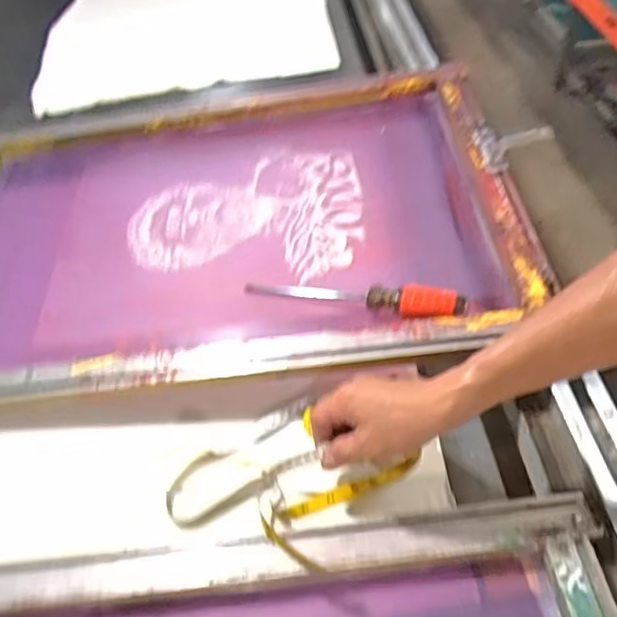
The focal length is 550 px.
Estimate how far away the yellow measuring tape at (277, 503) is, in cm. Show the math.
Opposite edges: (175, 478), (401, 478)
Real span across the line of sight ≈ 21.5 cm
Span in pixels = 401 − 175 = 226 px
Depth = focal length × real span ÷ span in pixels = 550 × 21.5 ÷ 226 = 52.3 cm
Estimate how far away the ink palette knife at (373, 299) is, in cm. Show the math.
Opposite edges: (246, 292), (457, 292)
Real span across the line of sight ≈ 24.2 cm
Span in pixels = 457 − 246 = 211 px
Depth = focal length × real span ÷ span in pixels = 550 × 24.2 ÷ 211 = 63.1 cm
